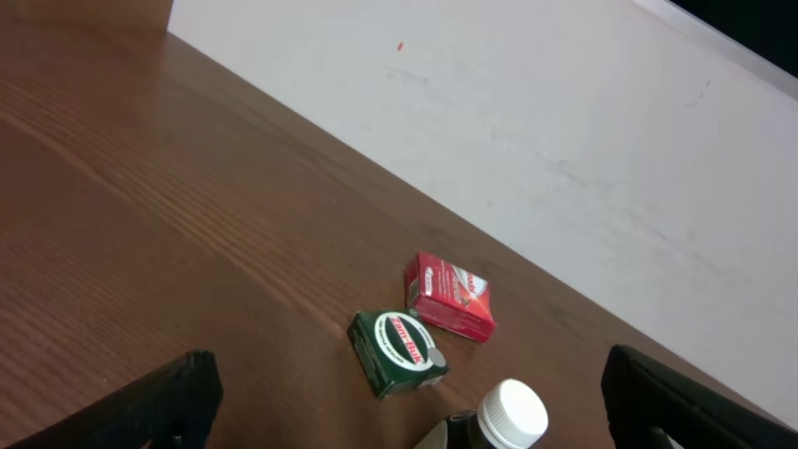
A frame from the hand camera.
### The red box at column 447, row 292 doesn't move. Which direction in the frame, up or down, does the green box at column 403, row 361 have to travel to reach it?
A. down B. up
B.

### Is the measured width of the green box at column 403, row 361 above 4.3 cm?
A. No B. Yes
B.

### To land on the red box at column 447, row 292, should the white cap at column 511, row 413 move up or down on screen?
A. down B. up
B.

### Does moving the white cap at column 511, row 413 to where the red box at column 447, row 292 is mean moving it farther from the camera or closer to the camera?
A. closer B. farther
B.

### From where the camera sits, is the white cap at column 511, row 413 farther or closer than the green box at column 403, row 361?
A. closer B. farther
A.

